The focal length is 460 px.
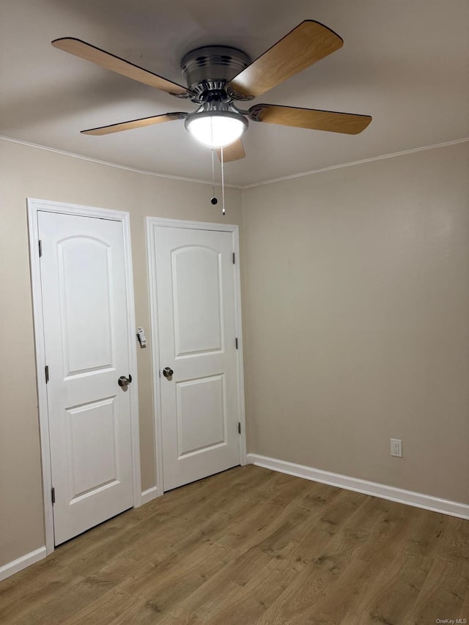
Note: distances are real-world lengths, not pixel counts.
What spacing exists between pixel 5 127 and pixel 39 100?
1.55 ft

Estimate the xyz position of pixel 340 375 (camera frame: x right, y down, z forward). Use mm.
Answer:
(822, 489, 3564)

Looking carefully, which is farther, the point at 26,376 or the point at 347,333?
the point at 347,333

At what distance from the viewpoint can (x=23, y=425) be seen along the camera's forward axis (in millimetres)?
2676

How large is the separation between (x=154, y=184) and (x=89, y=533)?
2483 mm

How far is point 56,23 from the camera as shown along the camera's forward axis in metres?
1.48

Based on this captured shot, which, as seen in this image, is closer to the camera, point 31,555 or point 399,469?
point 31,555

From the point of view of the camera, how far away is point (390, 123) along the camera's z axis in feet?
8.39

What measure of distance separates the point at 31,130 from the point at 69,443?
1.88 m

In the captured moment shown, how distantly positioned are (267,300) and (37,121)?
7.39 feet

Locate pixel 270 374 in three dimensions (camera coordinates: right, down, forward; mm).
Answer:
(308, 533, 3979)

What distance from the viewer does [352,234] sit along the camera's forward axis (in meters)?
3.44

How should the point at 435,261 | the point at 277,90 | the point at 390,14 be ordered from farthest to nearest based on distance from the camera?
the point at 435,261 > the point at 277,90 > the point at 390,14

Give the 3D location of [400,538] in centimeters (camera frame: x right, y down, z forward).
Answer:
(102, 139, 283)

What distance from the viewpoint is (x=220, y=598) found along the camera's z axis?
2355 millimetres

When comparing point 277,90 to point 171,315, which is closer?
point 277,90

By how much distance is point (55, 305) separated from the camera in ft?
9.32

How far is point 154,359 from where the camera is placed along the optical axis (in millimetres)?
3486

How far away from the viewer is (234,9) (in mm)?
1458

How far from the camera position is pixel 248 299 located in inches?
161

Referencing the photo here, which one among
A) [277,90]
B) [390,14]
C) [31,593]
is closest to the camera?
[390,14]

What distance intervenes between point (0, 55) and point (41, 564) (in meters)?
2.63

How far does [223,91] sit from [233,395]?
8.95 feet
